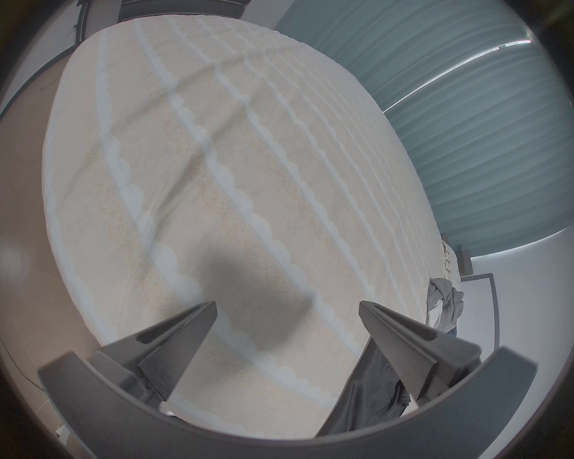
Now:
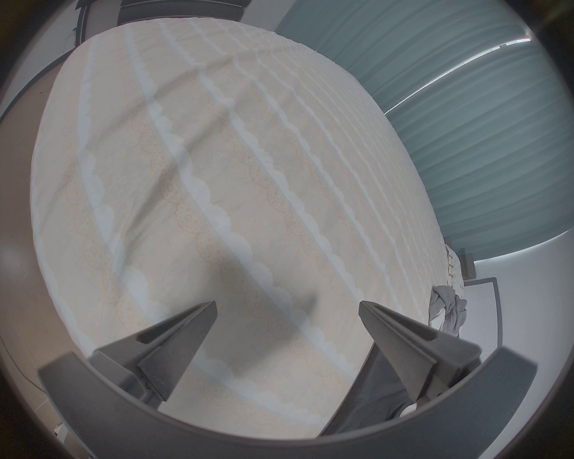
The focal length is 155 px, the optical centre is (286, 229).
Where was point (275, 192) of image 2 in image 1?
[289, 181]
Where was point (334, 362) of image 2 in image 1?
[343, 339]
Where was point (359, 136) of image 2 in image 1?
[360, 133]
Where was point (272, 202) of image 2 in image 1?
[287, 188]
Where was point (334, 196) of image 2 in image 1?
[339, 187]
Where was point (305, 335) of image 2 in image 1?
[318, 310]
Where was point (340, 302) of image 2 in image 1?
[347, 282]
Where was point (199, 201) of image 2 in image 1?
[225, 185]
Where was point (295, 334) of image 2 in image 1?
[310, 309]
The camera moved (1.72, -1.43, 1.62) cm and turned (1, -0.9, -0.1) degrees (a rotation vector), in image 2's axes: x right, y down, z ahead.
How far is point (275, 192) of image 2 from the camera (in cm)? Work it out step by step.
In image 1: (289, 181)
Lens distortion: small
Corrected for the turn = (289, 181) rotated by (-1, 0.9, 0.1) degrees = (291, 184)
Disparity in x = 291 - 275 = 16 px
Pixels from centre = 291 - 286 = 5 px
Depth = (focal length × move right - pixels from centre × move ahead) / disparity = (155 × 1.72 - 5 × 1.62) / 16 = (266.6 - 8.1) / 16 = 258.5 / 16 = 16.2 cm
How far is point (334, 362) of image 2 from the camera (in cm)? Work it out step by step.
In image 1: (343, 339)
Lens distortion: too large to triangulate
Estimated depth ≈ 13.8 cm
